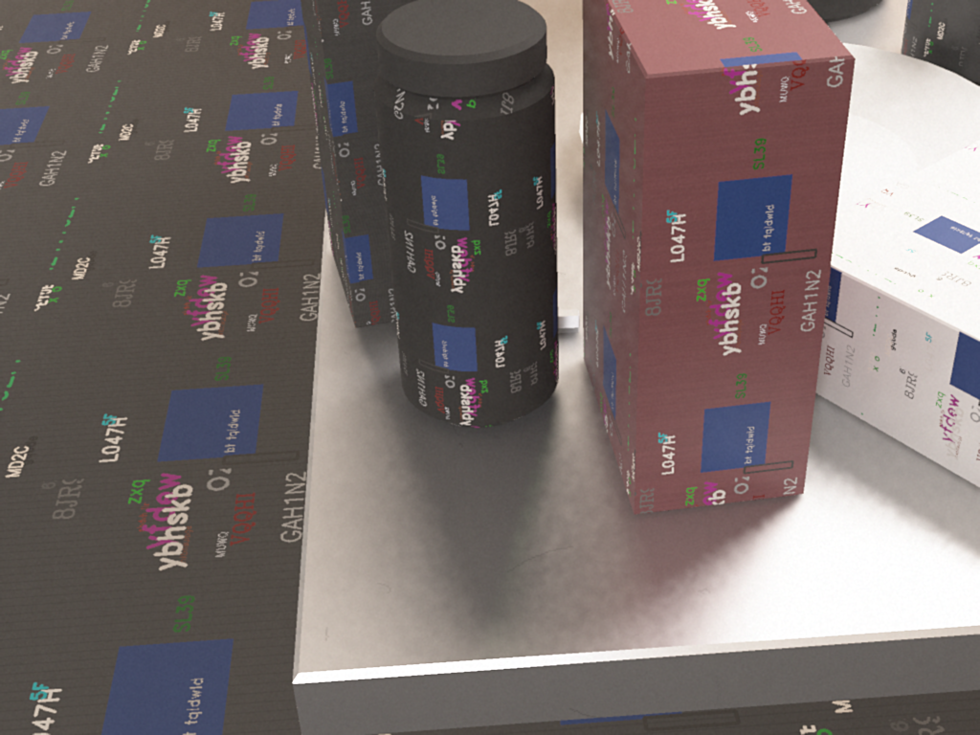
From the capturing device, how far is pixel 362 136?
1.757 feet

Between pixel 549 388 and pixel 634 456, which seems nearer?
pixel 634 456

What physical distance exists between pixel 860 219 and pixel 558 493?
154 mm

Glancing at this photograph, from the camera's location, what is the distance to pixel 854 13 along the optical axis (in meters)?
0.819

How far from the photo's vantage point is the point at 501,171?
18.16 inches

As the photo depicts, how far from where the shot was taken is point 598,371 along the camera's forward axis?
0.526 metres

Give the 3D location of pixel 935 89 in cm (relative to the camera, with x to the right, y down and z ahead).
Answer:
(22.1, -13.8, 70.6)

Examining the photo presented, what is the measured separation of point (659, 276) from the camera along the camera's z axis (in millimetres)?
429

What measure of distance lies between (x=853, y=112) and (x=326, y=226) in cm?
27.3

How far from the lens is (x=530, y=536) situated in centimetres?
47.9

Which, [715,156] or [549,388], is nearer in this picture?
[715,156]

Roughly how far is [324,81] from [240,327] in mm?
1187

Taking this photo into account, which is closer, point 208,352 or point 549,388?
point 549,388

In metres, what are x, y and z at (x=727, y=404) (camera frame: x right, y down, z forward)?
(0.077, 0.012, 0.462)

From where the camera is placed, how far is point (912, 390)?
0.496 m

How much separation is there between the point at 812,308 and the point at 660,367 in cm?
5.0

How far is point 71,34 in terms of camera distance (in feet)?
8.006

